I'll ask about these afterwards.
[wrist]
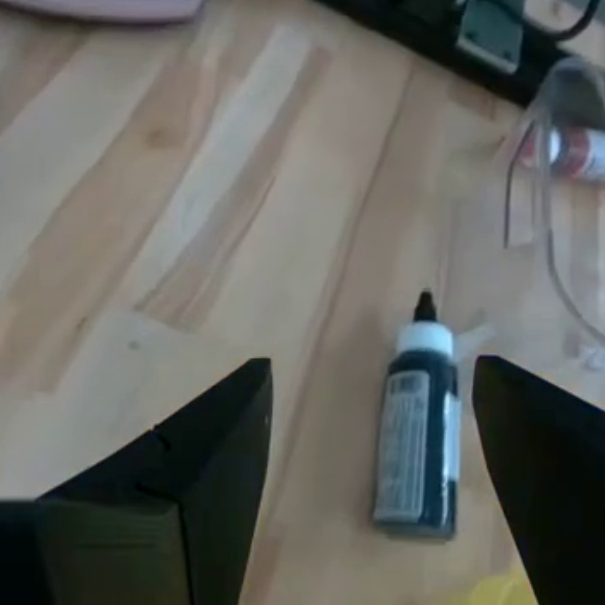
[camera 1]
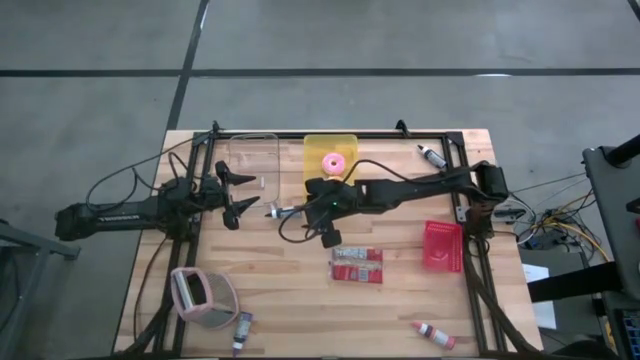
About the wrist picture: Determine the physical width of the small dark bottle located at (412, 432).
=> 3.5 centimeters
